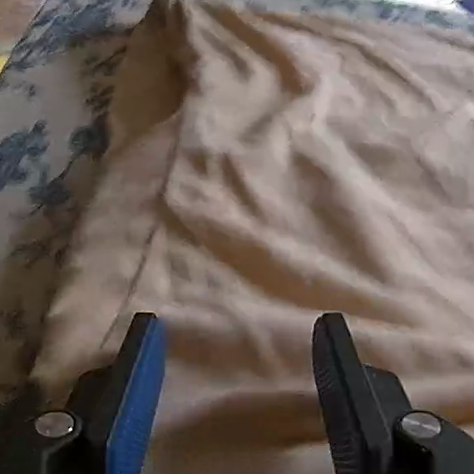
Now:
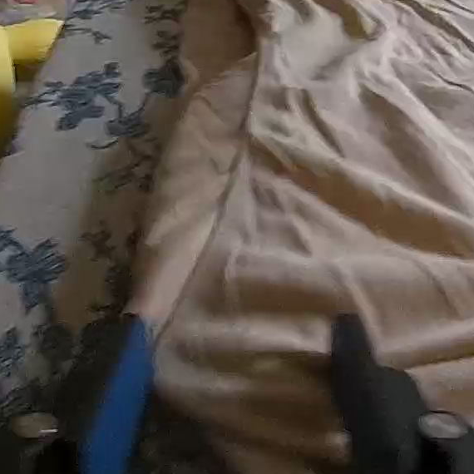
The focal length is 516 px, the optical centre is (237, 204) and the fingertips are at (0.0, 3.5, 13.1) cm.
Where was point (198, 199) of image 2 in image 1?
[109, 275]
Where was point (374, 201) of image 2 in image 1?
[294, 277]
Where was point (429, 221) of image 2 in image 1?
[353, 298]
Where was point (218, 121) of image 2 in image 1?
[135, 190]
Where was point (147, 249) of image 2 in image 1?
[54, 325]
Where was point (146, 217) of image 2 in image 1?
[57, 293]
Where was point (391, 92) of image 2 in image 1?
[322, 151]
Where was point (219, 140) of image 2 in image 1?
[135, 211]
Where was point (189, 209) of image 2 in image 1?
[99, 285]
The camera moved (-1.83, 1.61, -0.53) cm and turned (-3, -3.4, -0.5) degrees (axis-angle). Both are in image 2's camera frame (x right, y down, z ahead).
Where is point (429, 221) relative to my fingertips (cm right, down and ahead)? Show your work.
Same point in image 1: (353, 298)
Lens distortion: large, but it has little effect on this depth
With the camera's turn undone = (353, 298) rotated by (3, 3.4, 0.5) degrees = (384, 273)
Shift in y = 273 − 221 = 52 px
Pixels from centre = 273 − 204 = 69 px
Depth = (focal length × move down − pixels from centre × move ahead) ÷ shift = (516 × 1.61 − 69 × (-0.53)) ÷ 52 = (830.76 − (-36.57)) ÷ 52 = 867.33 ÷ 52 = 16.7 cm
Right of the camera ≈ 6.5 cm
Down from the camera ≈ 0.6 cm
From the fingertips = (right, down, depth) − fingertips = (6.5, 0.6, 16.7) − (0.0, 3.5, 13.1) = (6.5, -2.9, 3.6) cm
Is that point where the fingertips would close? no
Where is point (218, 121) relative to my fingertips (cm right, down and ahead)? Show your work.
Same point in image 1: (135, 190)
Lens distortion: small
With the camera's turn undone = (135, 190) rotated by (3, 3.4, 0.5) degrees = (166, 162)
Shift in x = 166 − 218 = -52 px
Pixels from centre = 166 − 237 = -71 px
Depth = (focal length × move right − pixels from centre × move ahead) ÷ shift = (516 × (-1.83) − (-71) × (-0.53)) ÷ (-52) = (-944.28 − 37.63) ÷ (-52) = -981.91 ÷ (-52) = 18.9 cm
Right of the camera = (x − centre x) × depth ÷ focal length = (218 − 237) × 18.9 ÷ 516 = -0.7 cm
Down from the camera = (y − centre y) × depth ÷ focal length = (121 − 204) × 18.9 ÷ 516 = -3.0 cm
From the fingertips = (right, down, depth) − fingertips = (-0.7, -3.0, 18.9) − (0.0, 3.5, 13.1) = (-0.7, -6.5, 5.8) cm
Is that point where the fingertips would close? no
